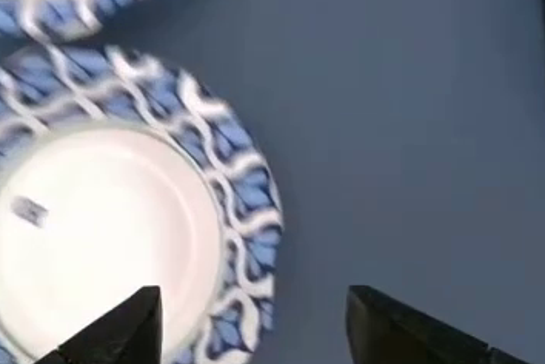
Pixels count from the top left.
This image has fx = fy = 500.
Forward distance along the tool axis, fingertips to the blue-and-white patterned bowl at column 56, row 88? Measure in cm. About 15.0 centimeters, forward only.
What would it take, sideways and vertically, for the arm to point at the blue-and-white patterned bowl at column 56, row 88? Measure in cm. About 8.4 centimeters to the left and 3.4 centimeters up.
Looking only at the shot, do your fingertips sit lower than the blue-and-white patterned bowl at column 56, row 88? Yes.
